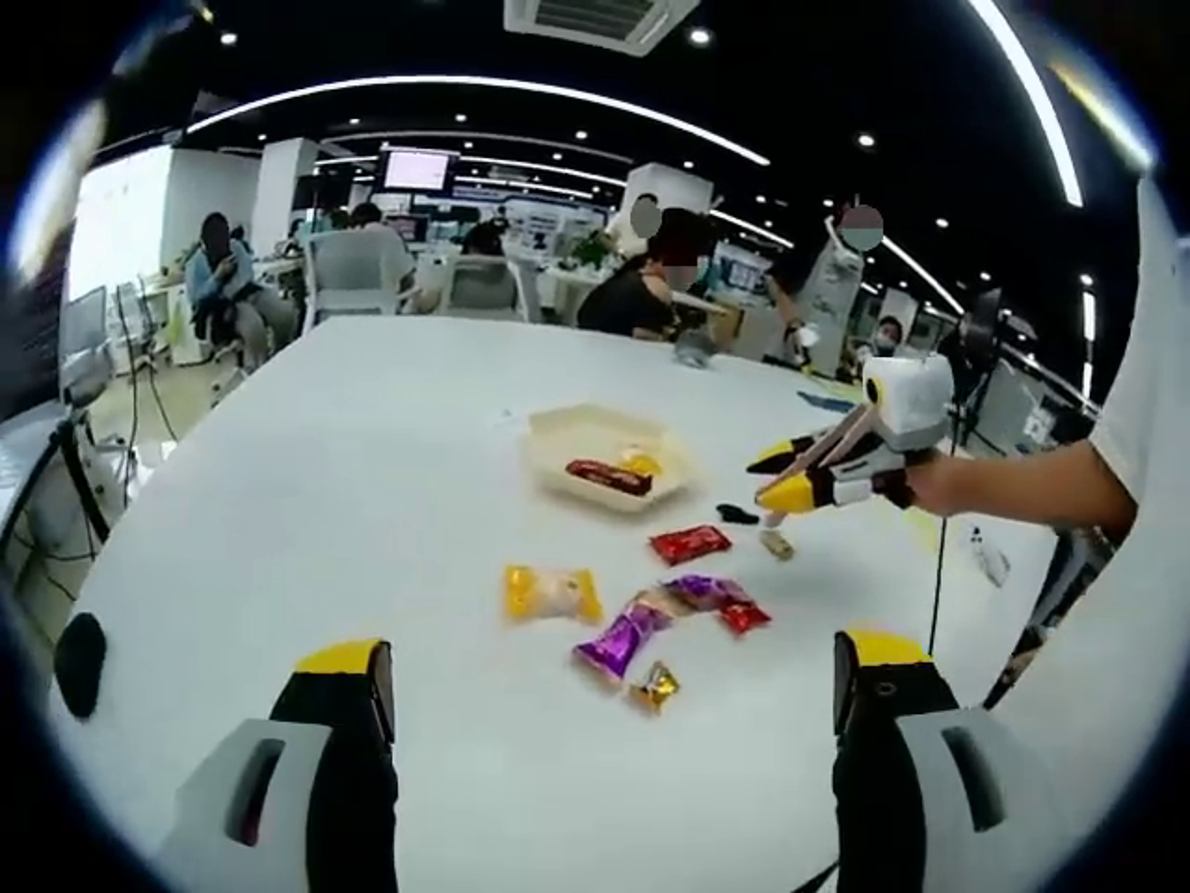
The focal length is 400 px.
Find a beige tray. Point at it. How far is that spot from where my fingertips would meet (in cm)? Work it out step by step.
Where the fingertips would meet: pixel (598, 608), depth: about 12.4 cm
Beige tray: pixel (577, 432), depth: about 52.0 cm
Forward = object depth - fingertip depth = 52.0 - 12.4 = 39.6 cm
Right of the fingertips: about -3.5 cm
Down from the fingertips: about -8.2 cm
Straight-line distance = sqrt(forward^2 + right^2 + down^2) = sqrt(39.6^2 + (-3.5)^2 + (-8.2)^2) = 40.6 cm
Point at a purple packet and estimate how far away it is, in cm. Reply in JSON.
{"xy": [638, 622], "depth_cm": 26.5}
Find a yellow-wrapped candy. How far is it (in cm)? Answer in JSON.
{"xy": [534, 594], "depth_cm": 27.1}
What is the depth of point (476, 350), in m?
0.77
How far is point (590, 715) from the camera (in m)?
0.21
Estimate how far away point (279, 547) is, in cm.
24.6
